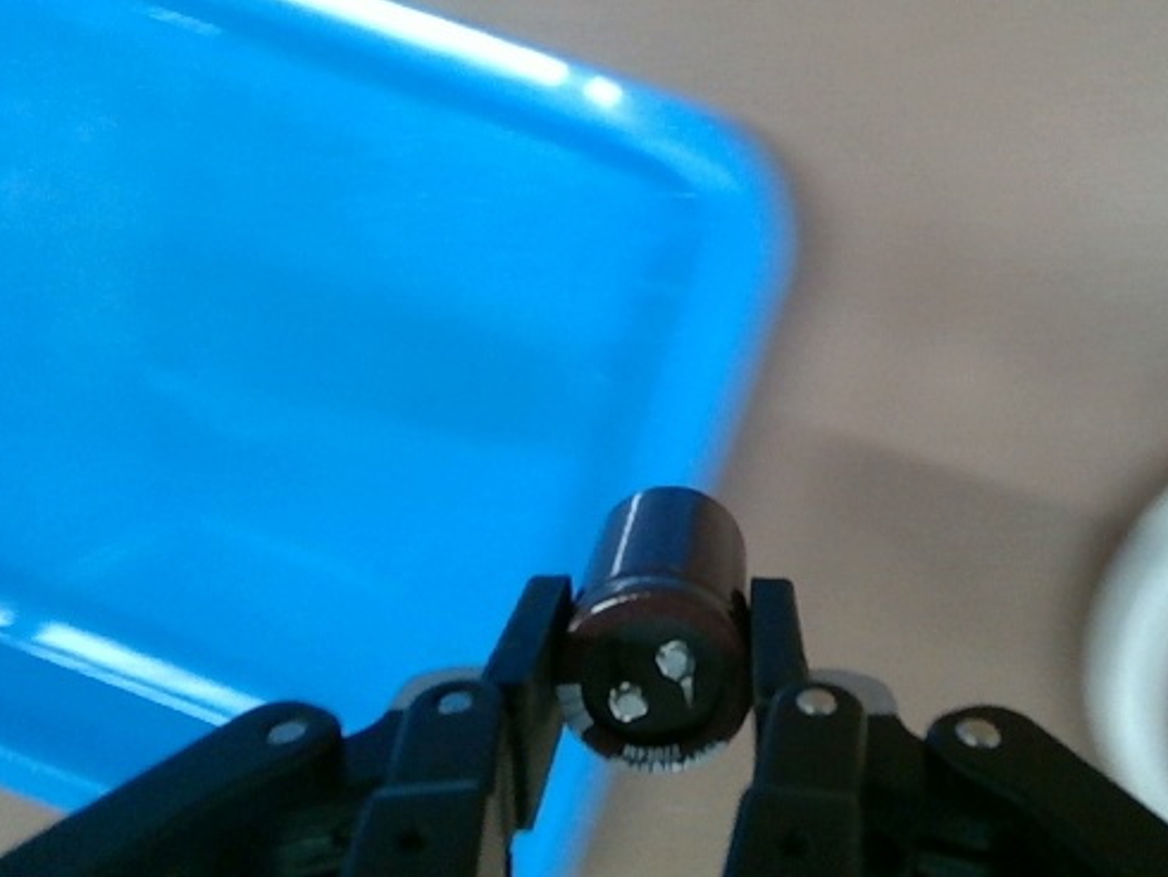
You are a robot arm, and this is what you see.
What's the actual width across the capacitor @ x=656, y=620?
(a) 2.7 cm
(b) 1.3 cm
(a)
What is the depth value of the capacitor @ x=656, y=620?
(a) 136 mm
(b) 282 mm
(a)
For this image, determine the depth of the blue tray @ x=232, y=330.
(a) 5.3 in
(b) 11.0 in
(b)
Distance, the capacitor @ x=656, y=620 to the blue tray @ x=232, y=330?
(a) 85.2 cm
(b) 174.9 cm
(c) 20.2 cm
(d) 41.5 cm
(c)
